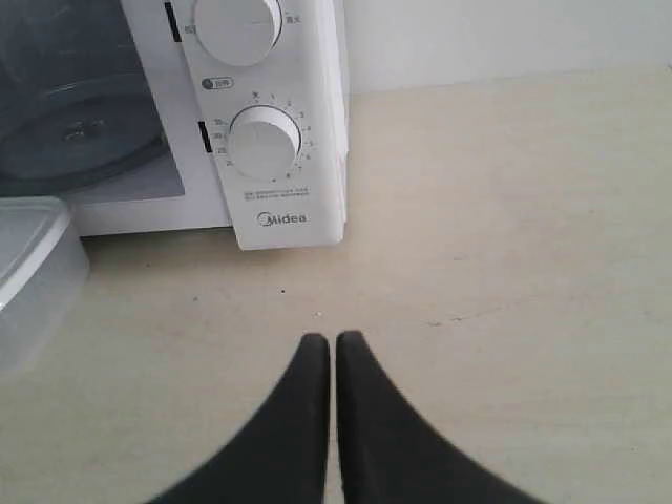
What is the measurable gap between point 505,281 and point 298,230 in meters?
0.150

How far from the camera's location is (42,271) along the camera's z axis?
0.355m

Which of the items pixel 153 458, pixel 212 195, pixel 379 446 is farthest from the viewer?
pixel 212 195

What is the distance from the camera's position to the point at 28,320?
0.349m

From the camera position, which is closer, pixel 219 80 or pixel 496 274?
pixel 219 80

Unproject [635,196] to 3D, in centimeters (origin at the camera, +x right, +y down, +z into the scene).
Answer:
(24.4, -2.7, 42.3)

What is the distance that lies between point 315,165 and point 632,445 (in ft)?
0.771

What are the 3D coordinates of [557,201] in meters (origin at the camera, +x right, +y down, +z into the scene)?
(0.185, -0.024, 0.431)

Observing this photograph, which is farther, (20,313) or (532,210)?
(532,210)

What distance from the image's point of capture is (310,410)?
0.083 meters

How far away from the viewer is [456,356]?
31.8cm

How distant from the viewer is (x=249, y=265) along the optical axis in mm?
408

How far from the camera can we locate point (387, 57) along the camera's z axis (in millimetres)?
617

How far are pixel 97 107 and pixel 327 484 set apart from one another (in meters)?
0.562

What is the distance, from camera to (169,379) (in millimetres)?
329

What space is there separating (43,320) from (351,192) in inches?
10.40

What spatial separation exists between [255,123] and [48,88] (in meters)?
0.436

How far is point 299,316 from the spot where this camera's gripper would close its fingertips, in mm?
241

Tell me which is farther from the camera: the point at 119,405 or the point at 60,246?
the point at 60,246

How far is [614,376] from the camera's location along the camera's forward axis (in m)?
0.296

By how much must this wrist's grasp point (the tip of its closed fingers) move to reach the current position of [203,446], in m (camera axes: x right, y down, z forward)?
(-0.072, 0.088, 0.169)

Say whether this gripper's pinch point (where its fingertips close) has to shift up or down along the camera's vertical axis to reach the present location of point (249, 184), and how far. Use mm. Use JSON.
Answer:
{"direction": "up", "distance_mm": 63}

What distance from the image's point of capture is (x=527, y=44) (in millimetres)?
603

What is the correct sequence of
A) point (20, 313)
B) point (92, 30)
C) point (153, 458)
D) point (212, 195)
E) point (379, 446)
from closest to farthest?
point (379, 446) → point (153, 458) → point (20, 313) → point (212, 195) → point (92, 30)

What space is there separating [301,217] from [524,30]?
39.4cm

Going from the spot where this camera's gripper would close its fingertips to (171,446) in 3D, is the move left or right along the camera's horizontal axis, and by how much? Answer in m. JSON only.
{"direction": "left", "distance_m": 0.090}

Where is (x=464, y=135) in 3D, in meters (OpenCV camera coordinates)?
(0.135, -0.098, 0.537)
